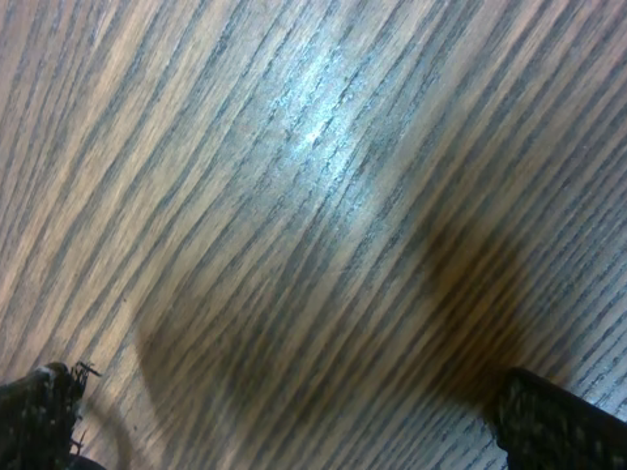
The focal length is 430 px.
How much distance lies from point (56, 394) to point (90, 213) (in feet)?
0.175

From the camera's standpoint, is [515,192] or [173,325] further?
[173,325]

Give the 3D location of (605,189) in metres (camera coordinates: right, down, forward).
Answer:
(0.059, -0.009, 0.088)

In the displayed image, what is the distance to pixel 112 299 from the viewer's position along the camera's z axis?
11.9cm

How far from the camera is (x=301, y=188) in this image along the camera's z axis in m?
0.102

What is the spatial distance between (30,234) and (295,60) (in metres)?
0.093

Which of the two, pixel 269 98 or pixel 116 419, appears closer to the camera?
pixel 269 98

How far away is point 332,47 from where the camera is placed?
94mm

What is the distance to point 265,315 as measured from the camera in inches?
4.31

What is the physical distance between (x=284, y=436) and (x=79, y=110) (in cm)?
10.5

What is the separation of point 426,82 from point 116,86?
3.05 inches

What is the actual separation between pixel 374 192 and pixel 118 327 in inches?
3.26

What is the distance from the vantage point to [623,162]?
86mm

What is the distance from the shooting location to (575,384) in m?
0.096

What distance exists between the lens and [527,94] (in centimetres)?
8.8

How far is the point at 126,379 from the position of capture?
123 mm

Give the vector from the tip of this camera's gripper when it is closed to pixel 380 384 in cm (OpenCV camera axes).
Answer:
(2.1, 0.3, 1.1)

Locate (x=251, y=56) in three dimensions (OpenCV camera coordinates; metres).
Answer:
(-0.015, -0.042, 0.099)

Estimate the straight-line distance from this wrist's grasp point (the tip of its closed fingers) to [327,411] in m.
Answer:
0.021

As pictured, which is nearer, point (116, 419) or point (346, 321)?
point (346, 321)

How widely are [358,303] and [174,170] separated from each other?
0.058 m

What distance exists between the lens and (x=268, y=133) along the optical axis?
10.1 centimetres

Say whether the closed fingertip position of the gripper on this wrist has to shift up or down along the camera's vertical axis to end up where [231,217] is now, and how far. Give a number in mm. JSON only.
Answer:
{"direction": "up", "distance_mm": 39}

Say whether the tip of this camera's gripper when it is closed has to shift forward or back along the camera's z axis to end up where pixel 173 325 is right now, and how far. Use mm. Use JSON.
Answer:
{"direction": "forward", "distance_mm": 22}

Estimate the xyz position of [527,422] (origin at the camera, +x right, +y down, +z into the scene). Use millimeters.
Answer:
(43, 38, 86)
